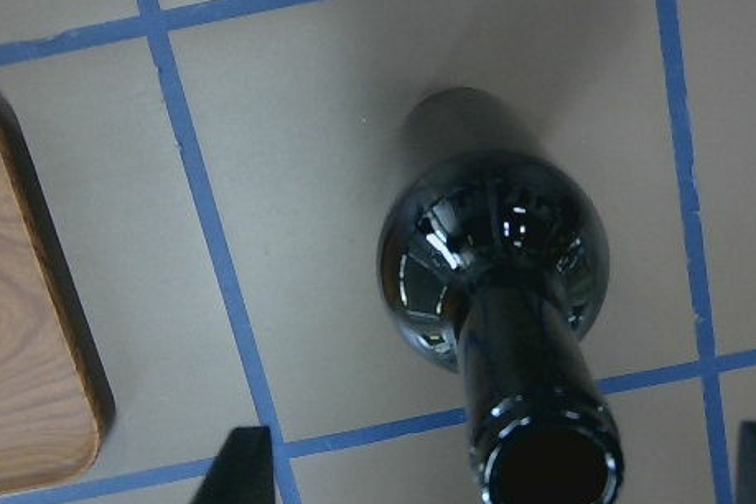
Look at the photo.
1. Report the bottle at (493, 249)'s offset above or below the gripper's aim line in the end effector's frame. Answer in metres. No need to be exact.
It's 0.03 metres up.
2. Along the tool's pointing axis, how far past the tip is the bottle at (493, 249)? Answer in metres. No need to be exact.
Still 0.06 metres.
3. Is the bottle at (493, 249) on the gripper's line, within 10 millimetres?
no
